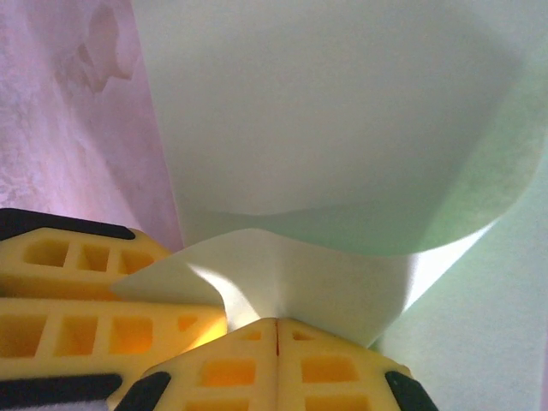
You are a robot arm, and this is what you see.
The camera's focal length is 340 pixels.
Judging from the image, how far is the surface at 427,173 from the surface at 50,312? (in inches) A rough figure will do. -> The estimated distance from the surface at 50,312 to the surface at 427,173 is 3 in.
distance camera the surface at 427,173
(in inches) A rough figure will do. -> From the viewpoint of this photo, the surface at 427,173 is 2 in away.
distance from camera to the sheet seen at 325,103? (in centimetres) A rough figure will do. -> The depth of the sheet seen at 325,103 is 7 cm.
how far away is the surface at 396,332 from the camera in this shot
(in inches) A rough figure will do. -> In camera coordinates, the surface at 396,332 has a depth of 3 in.
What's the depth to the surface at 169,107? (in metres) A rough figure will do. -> Measured from the camera, the surface at 169,107 is 0.10 m away.
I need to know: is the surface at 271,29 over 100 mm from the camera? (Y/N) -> N
